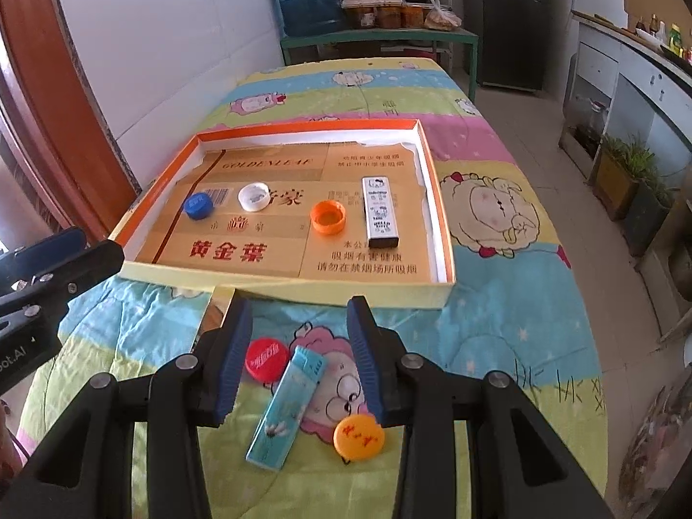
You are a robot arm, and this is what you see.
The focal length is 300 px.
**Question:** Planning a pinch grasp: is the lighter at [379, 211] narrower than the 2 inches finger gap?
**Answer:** yep

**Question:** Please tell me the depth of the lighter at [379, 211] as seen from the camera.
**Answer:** approx. 25.0 centimetres

